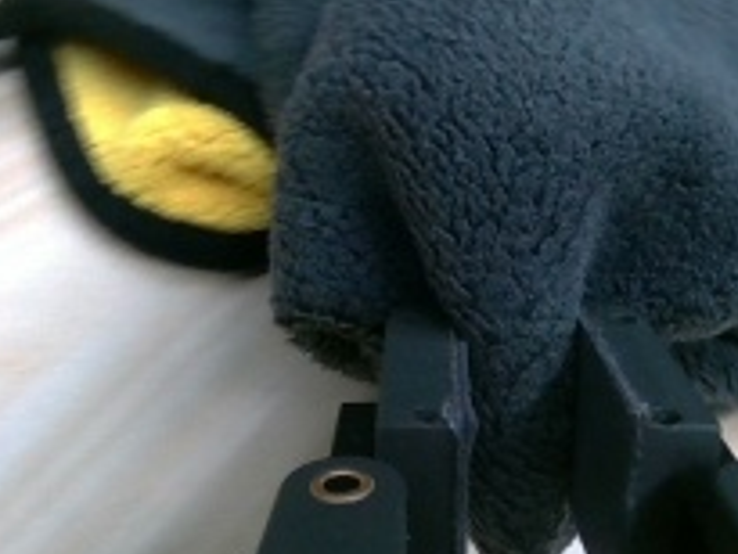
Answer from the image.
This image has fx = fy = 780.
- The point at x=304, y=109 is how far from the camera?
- roughly 0.099 meters
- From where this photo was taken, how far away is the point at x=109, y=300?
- roughly 0.149 meters
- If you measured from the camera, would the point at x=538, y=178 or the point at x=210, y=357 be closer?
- the point at x=538, y=178
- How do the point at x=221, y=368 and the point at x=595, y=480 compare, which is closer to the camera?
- the point at x=595, y=480
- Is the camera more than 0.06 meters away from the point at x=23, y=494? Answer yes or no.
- yes
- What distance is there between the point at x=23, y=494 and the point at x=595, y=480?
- roughly 0.092 meters
